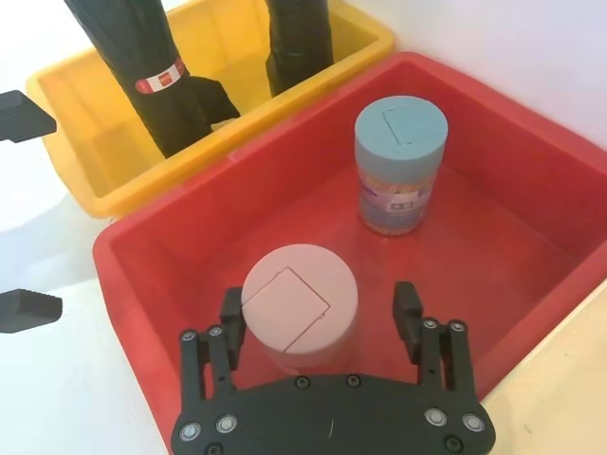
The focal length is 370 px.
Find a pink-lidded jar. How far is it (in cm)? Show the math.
Pixel: (299, 307)
Edges: (243, 309), (357, 309)
Size in pixels = 357 - 243 = 114 px
True size ≈ 4.8 cm
Distance = focal length * true size / size in pixels = 370 * 4.8 / 114 = 15.6 cm
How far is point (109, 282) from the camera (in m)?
0.188
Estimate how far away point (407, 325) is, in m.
0.151
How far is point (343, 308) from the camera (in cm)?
15.3
